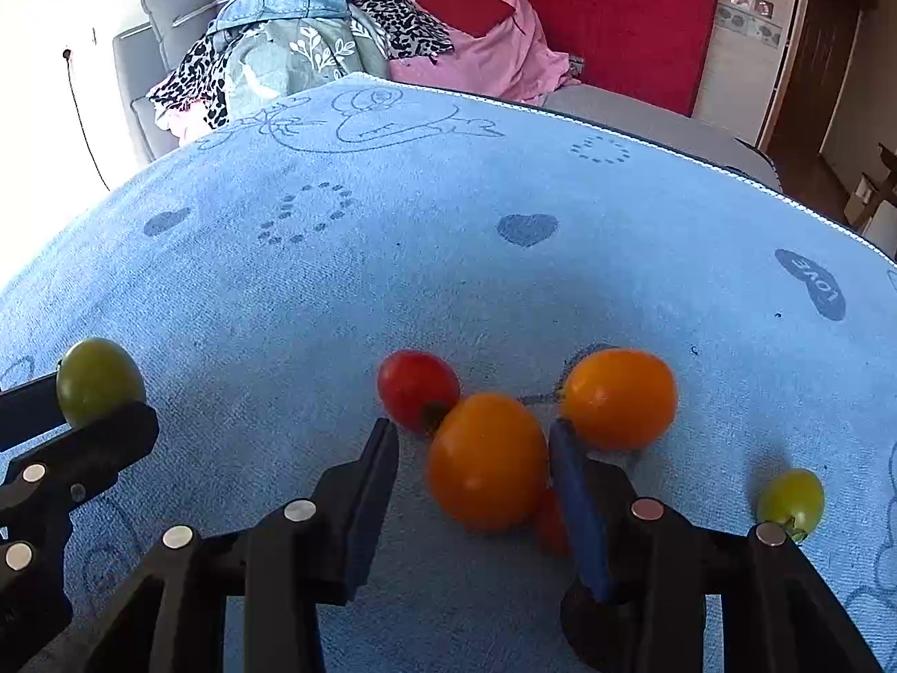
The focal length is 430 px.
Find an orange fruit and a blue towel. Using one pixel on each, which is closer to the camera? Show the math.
Orange fruit: pixel (488, 452), depth ≈ 11.1 cm
Blue towel: pixel (365, 219), depth ≈ 22.9 cm
Comparison: 11.1 < 22.9
Closer to the camera: orange fruit
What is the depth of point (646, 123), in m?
1.499
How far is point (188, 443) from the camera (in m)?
0.131
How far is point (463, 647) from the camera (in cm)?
9.7
